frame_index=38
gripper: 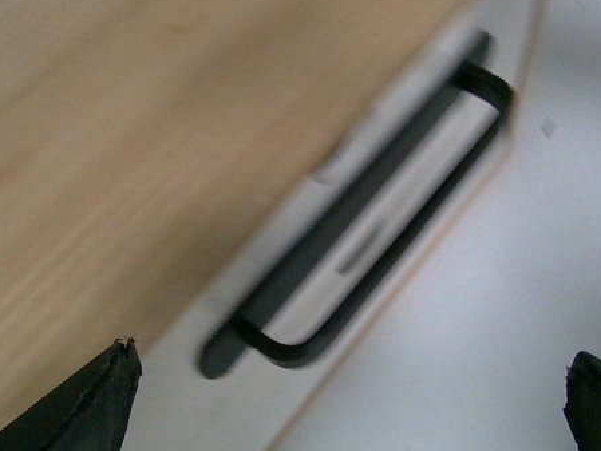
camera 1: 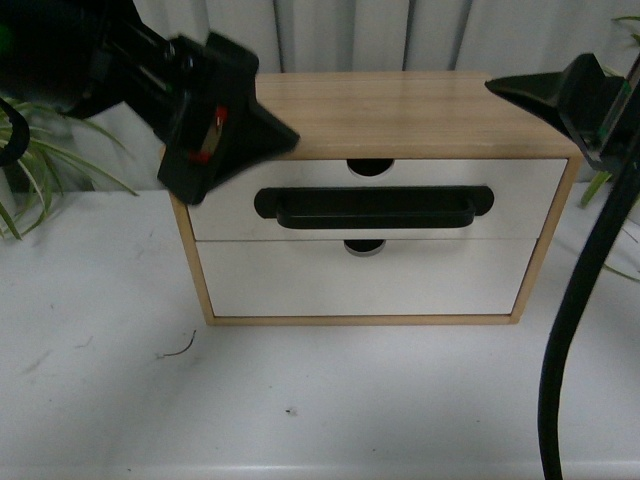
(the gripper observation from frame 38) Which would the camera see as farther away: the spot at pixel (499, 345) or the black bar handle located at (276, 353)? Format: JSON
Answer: {"answer": "spot at pixel (499, 345)"}
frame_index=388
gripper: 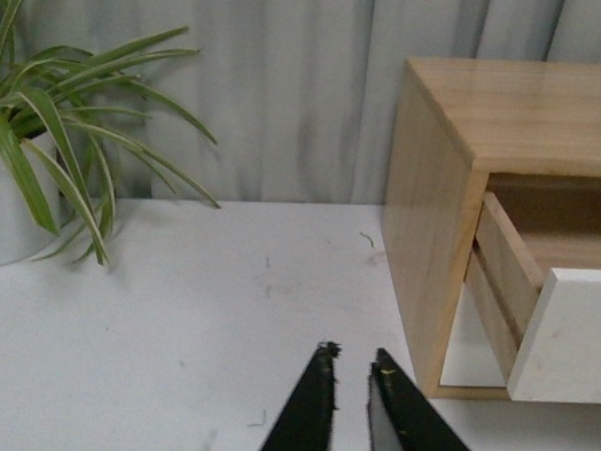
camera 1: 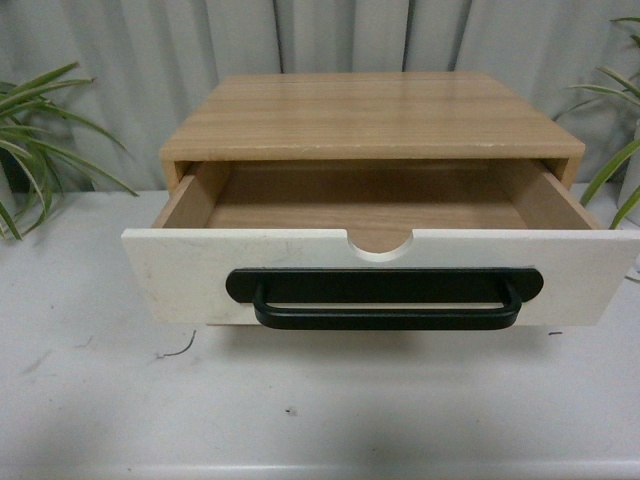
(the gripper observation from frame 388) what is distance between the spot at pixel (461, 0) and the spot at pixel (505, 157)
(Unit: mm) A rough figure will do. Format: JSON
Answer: {"answer_mm": 310}
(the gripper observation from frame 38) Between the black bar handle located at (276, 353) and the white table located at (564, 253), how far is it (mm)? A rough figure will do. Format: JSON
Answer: {"answer_mm": 255}
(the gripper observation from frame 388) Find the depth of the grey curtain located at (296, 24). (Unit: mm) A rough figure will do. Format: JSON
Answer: {"answer_mm": 576}
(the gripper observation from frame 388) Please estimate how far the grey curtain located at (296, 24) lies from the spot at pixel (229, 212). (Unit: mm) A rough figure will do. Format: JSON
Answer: {"answer_mm": 241}
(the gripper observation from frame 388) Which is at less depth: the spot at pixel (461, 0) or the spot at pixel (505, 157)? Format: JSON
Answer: {"answer": "spot at pixel (505, 157)"}
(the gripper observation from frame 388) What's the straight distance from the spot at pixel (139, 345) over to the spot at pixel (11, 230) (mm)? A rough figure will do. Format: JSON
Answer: {"answer_mm": 192}
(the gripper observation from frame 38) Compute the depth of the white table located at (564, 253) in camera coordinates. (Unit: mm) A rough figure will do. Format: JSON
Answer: {"answer_mm": 367}
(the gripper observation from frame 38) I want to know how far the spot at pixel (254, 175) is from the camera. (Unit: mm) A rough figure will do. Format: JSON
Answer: {"answer_mm": 181}
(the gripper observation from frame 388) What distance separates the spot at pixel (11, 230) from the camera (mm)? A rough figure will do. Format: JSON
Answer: {"answer_mm": 532}
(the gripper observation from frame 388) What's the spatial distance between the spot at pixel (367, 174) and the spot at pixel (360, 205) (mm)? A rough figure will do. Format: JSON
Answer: {"answer_mm": 51}
